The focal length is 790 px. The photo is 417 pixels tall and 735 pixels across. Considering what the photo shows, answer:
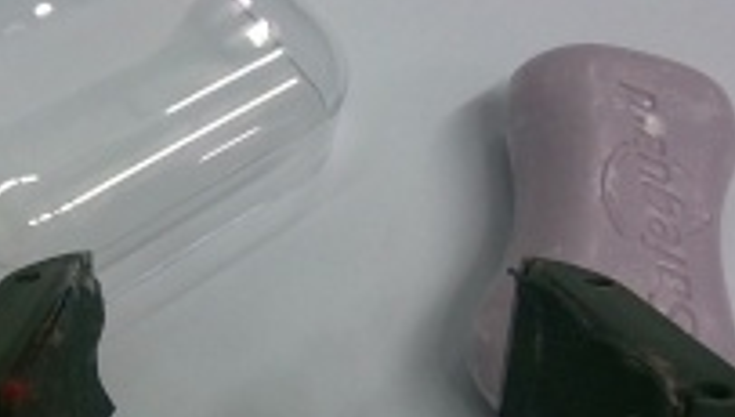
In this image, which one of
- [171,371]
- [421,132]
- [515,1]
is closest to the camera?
[171,371]

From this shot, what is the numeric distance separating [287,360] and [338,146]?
57 mm

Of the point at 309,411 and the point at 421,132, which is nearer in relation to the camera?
the point at 309,411

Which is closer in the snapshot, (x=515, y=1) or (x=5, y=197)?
(x=5, y=197)

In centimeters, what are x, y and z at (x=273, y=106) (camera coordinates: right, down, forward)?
(-2.4, -2.5, 19.5)

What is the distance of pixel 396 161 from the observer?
7.63 inches

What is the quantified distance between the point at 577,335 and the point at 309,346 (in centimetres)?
8.4

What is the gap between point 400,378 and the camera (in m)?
0.165

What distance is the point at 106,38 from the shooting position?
0.195m

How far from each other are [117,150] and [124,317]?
0.139 feet

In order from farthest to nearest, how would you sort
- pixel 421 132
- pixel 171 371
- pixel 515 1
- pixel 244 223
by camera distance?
pixel 515 1 → pixel 421 132 → pixel 244 223 → pixel 171 371

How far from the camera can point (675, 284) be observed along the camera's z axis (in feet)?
0.498

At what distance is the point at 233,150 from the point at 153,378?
0.059 meters

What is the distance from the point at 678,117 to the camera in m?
0.175

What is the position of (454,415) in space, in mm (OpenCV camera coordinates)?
(17, 42, 163)

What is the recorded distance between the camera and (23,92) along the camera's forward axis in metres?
0.181

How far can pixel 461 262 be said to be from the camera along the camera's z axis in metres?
0.183

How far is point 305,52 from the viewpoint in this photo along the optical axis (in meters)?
0.206

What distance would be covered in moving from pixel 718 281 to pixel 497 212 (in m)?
0.051

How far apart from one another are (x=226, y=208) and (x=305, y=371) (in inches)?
1.66

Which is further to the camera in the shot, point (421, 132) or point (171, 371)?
point (421, 132)

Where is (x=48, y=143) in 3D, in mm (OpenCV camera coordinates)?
(-74, -16, 175)

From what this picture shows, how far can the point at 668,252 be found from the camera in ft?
0.511
